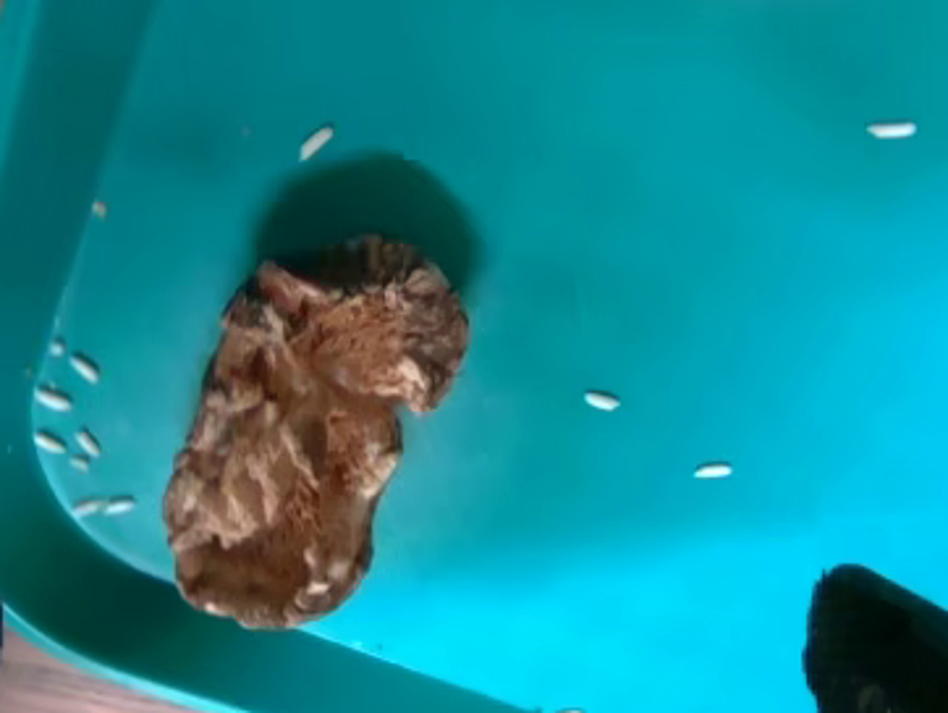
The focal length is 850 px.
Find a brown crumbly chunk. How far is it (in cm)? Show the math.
Position in the image: (341, 347)
Endpoints: (205, 382), (393, 467)
Span in the image = sqrt((393 - 205)^2 + (467 - 382)^2) = 206 px
Real span: about 3.3 cm
Depth = focal length * real span / span in the image = 850 * 3.3 / 206 = 13.6 cm
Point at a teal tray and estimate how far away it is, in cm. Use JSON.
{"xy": [912, 321], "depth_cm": 14.4}
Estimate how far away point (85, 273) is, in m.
0.145
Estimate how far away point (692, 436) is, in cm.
15.4
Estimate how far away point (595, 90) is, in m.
0.130
